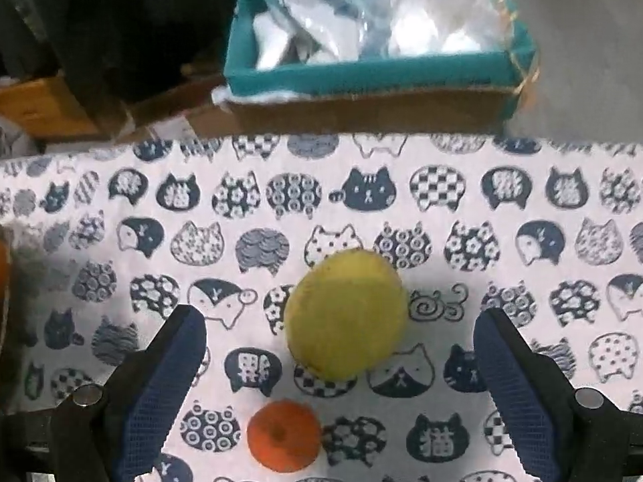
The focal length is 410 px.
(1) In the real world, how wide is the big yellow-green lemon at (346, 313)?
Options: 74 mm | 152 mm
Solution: 74 mm
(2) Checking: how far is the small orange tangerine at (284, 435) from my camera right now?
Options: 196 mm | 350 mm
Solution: 196 mm
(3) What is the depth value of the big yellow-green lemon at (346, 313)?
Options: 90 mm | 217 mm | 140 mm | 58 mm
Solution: 217 mm
